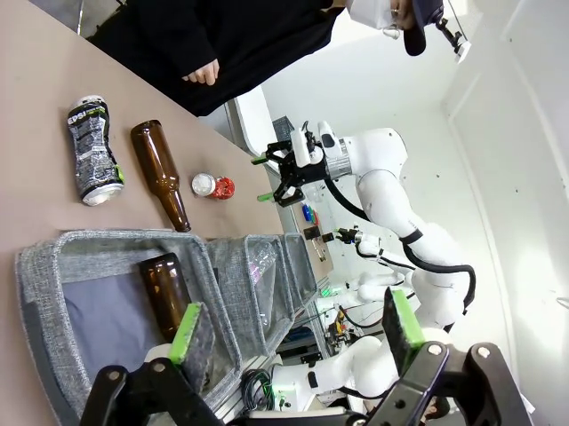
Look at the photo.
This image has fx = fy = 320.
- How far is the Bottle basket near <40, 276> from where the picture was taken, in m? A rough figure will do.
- 0.21 m
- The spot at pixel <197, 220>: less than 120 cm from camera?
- Yes
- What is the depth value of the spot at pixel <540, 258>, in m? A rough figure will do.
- 2.21 m
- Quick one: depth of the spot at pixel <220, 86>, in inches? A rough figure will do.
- 29 in
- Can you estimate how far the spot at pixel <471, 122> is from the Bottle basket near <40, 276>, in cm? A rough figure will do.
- 344 cm
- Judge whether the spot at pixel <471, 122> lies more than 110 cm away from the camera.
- Yes
